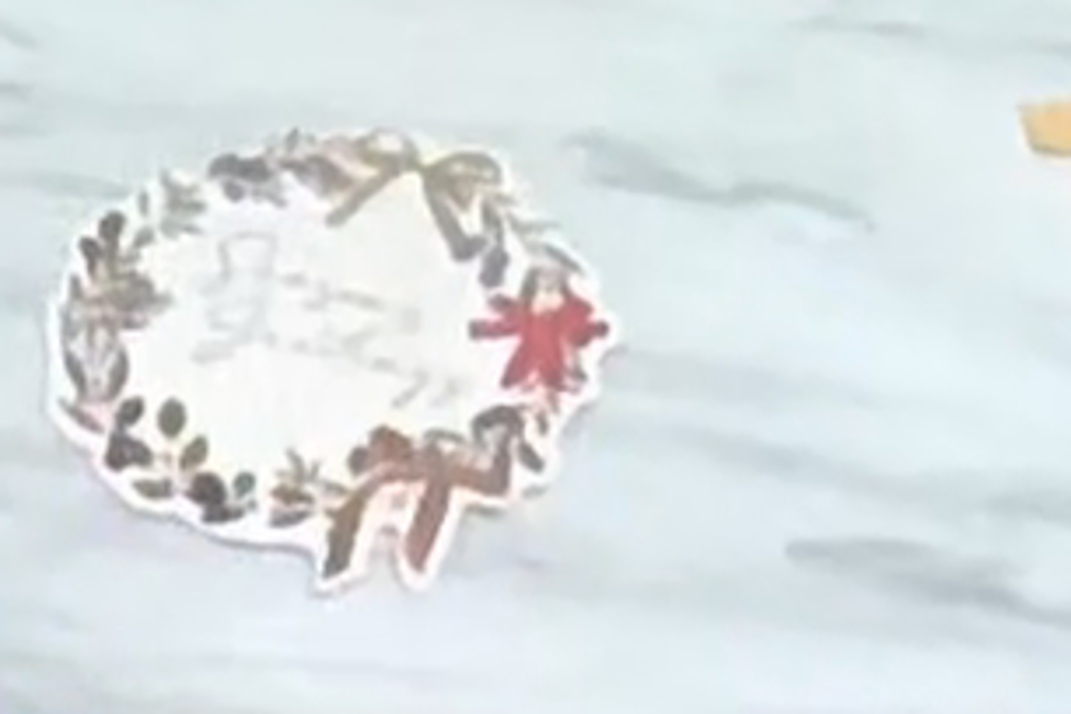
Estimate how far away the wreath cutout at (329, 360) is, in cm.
34.8
